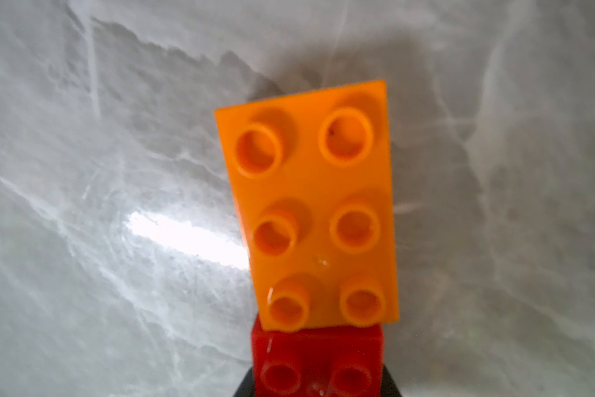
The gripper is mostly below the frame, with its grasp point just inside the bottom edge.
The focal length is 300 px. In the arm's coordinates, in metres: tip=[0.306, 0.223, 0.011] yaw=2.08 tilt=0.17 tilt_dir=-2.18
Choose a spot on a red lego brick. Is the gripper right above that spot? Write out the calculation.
Red lego brick: pixel (317, 392)
Where the gripper would land: (309, 384)
Offset right in the image ≈ 0.002 m
Offset up in the image ≈ 0.015 m (measured in the arm's xy plane; from this camera angle, the point appears below the landing spot)
Image right, in the arm's axes = (cos(yaw), sin(yaw)) = (cos(2.08), sin(2.08)) = (-0.487, 0.873)
Image up, in the arm's axes = (-sin(yaw), cos(yaw)) = (-0.873, -0.487)
Move = offset right × image right + offset up × image up = 0.002 × (-0.487, 0.873) + 0.015 × (-0.873, -0.487) = (-0.014, -0.006) m
Goal = tip + move = (0.306, 0.223) + (-0.014, -0.006) = (0.292, 0.217) m
Length of the move = √((-0.014)² + (-0.006)²) = 0.015 m
Lined up (within 0.02 m)? 0.015 < 0.02, so yes
